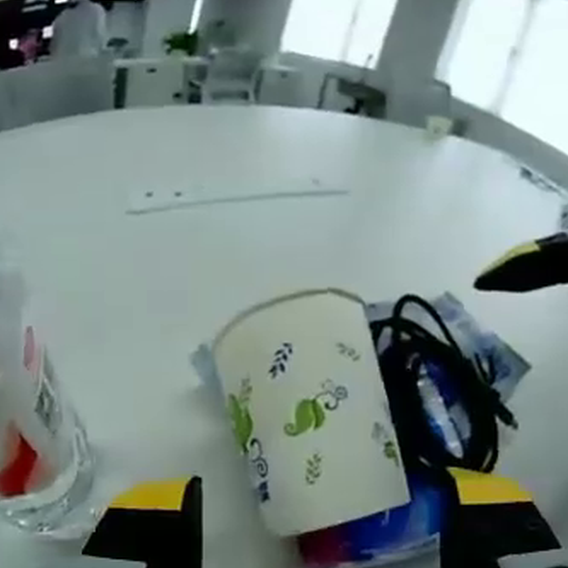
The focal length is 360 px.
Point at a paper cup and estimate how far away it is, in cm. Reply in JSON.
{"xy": [309, 411], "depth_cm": 11.2}
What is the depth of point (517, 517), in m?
0.073
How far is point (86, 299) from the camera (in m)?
0.230
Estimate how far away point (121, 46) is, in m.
2.963
